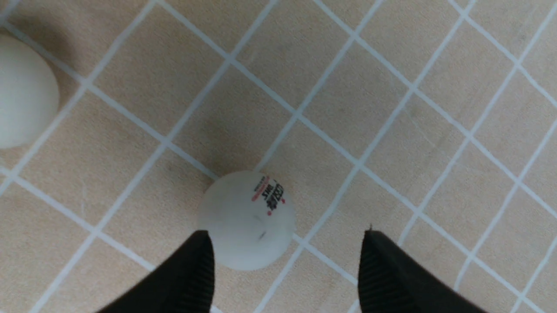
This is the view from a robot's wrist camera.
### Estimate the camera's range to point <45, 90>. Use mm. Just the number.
140

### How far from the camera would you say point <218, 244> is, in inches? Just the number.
5.8

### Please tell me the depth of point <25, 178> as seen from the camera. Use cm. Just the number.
16.0

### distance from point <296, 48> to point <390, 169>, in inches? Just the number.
3.0

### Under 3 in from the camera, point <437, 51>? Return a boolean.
False

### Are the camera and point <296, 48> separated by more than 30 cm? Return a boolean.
False

